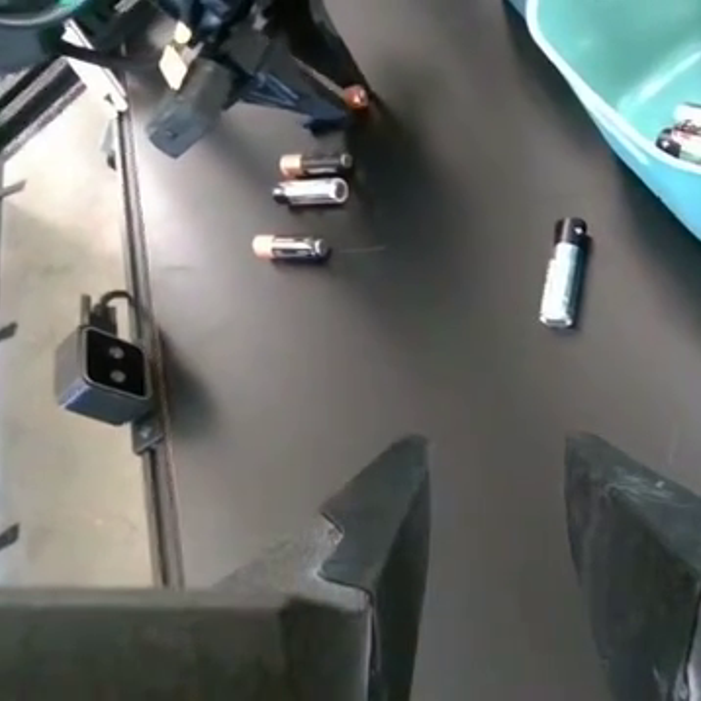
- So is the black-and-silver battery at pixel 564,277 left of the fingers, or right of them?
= right
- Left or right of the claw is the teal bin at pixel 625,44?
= right
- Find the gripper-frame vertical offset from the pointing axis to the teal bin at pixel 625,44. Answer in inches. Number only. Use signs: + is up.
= 3.4
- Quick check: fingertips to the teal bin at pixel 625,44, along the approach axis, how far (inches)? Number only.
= 8.7
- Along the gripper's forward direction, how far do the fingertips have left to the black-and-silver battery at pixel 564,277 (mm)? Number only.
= 178
